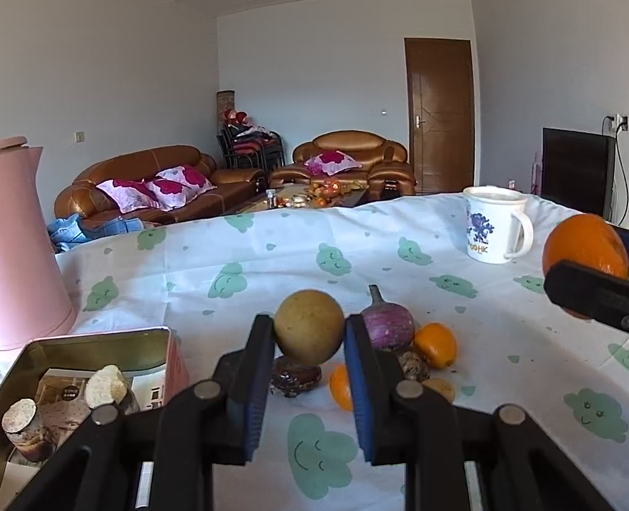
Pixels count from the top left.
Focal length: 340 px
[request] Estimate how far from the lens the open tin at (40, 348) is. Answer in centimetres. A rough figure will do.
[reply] About 23 cm.
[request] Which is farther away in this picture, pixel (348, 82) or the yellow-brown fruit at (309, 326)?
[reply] Pixel (348, 82).
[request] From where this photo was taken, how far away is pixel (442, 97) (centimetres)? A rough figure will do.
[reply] About 380 cm.
